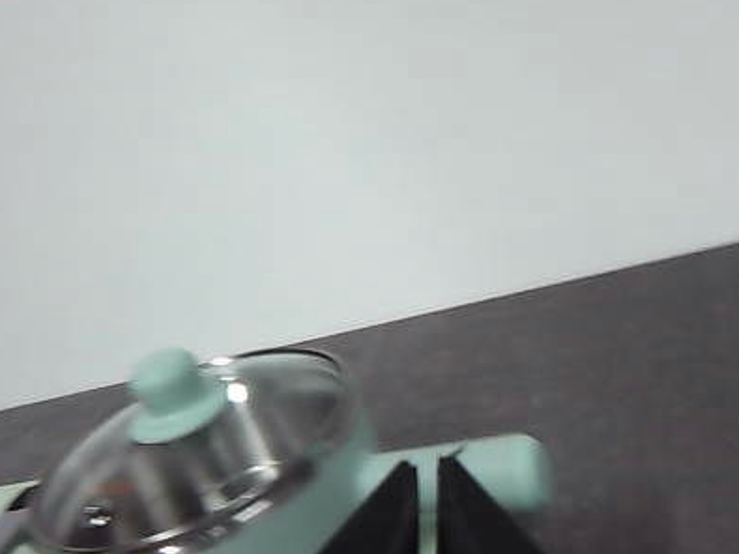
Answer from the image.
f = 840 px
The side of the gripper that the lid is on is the left.
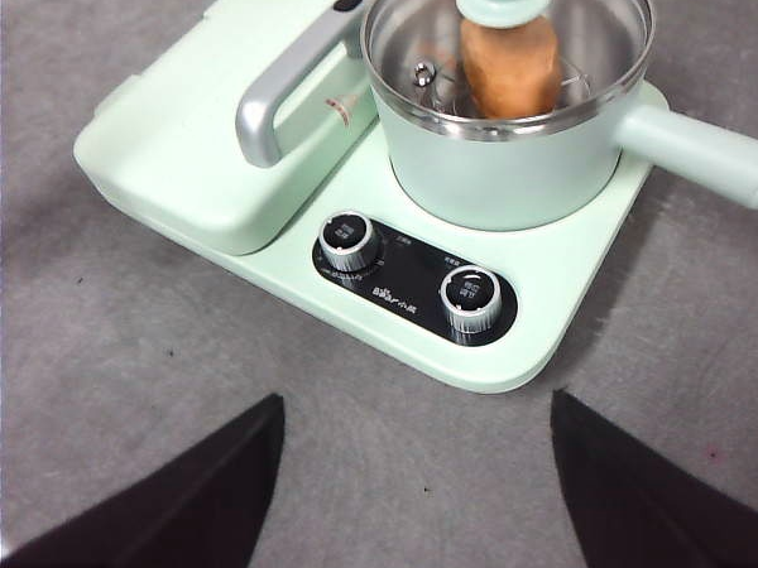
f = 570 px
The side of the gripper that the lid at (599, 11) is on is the right.
